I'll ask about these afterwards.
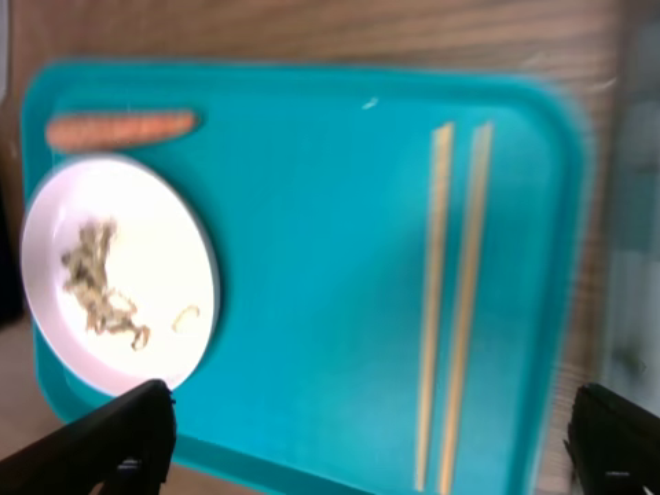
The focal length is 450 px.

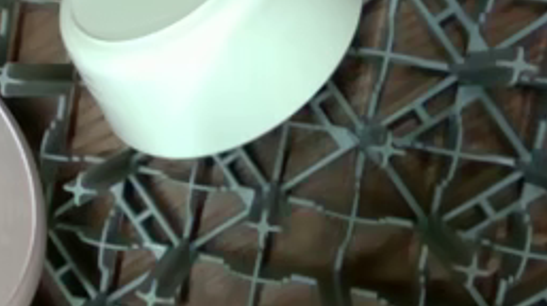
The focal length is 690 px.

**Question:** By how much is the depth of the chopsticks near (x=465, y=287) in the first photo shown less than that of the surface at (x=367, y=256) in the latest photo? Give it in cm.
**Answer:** 8.0

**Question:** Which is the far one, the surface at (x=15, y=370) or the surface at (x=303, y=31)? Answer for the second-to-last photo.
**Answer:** surface at (x=15, y=370)

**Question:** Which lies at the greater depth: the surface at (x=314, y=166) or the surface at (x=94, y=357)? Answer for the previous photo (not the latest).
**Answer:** surface at (x=94, y=357)

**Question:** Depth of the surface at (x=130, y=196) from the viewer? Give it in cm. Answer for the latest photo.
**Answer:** 34.8

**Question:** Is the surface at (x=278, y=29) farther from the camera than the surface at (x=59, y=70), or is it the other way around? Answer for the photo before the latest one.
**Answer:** surface at (x=59, y=70)

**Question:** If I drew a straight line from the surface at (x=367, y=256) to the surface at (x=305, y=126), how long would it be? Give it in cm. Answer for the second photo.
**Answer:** 7.2

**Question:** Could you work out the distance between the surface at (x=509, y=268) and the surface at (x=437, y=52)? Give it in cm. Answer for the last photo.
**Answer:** 10.5

